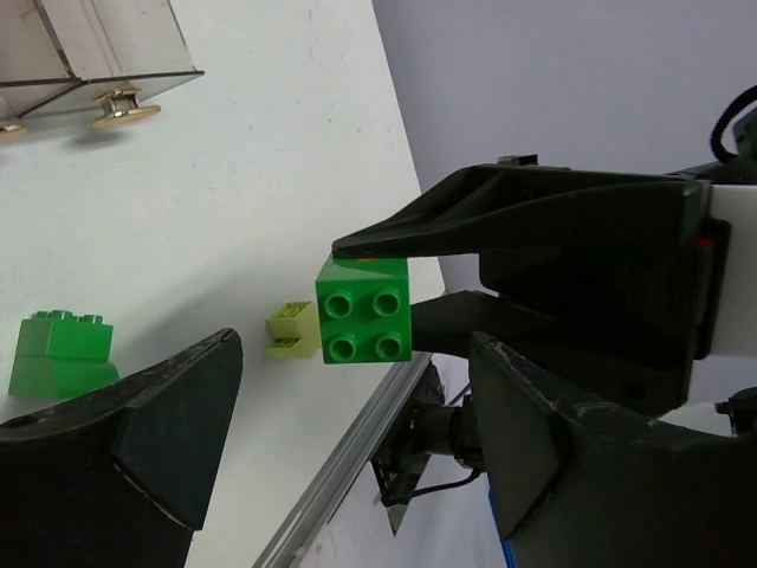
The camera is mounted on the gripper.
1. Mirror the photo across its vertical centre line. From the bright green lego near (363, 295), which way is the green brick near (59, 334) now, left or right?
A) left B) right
B
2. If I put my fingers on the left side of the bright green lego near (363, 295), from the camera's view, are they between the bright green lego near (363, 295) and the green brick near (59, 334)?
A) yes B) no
A
